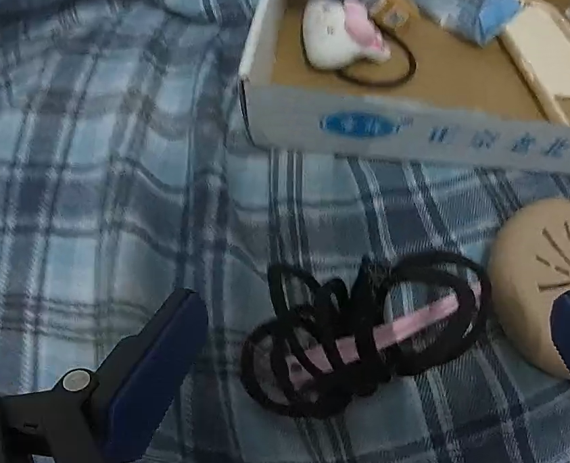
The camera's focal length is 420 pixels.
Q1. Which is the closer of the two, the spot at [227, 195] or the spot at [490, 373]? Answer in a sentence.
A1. That's the spot at [490, 373].

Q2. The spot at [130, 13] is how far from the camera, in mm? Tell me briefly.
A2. 228 millimetres.

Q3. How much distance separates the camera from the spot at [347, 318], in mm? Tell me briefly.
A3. 129 millimetres from the camera.

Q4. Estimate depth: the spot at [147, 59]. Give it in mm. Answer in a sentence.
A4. It's roughly 208 millimetres from the lens.

